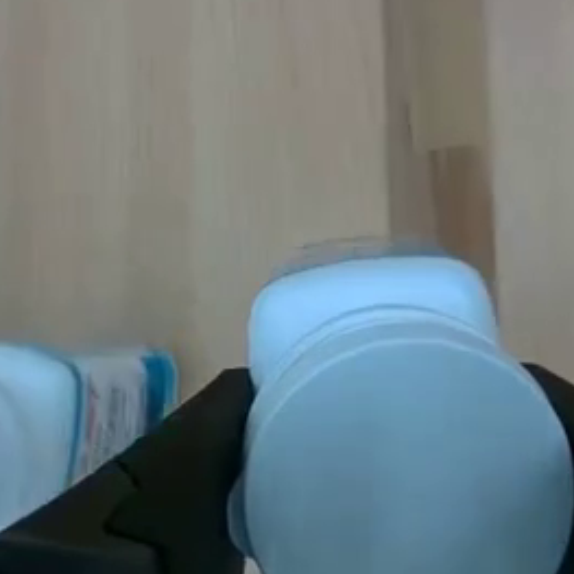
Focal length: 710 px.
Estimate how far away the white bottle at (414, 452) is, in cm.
8.1
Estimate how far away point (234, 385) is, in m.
0.100
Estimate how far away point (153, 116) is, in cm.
22.5
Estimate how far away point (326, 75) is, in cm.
21.1
